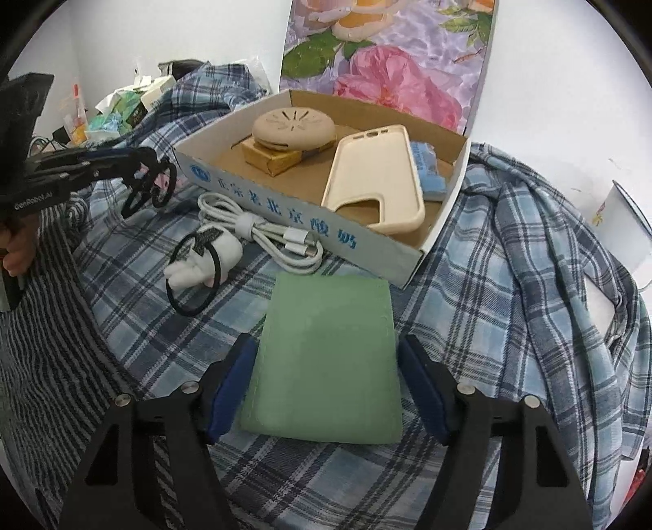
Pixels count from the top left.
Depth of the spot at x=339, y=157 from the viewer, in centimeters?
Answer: 22.1 cm
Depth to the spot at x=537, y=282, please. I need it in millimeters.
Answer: 134 mm
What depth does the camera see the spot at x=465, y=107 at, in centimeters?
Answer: 20.8 cm
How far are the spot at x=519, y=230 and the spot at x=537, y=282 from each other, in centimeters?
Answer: 4.6 cm
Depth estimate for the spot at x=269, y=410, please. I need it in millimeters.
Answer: 95 mm
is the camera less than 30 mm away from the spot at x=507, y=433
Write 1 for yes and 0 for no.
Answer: 0
